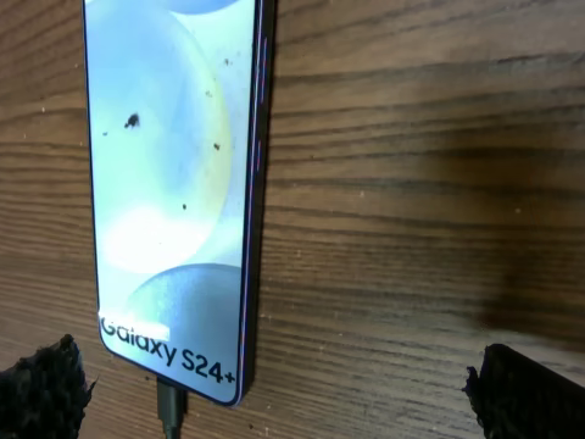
[request] Checking alignment with the phone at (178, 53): does the arm go left or right?
a) left b) right
[reply] a) left
[request] how much up/down does the arm need to go, in the end effector's frame, to face the phone straight on
a) 6.7 cm up b) 6.7 cm down
[reply] a) 6.7 cm up
[request] What's the distance to the phone from the camera position?
a) 17.9 cm b) 12.5 cm
[reply] b) 12.5 cm
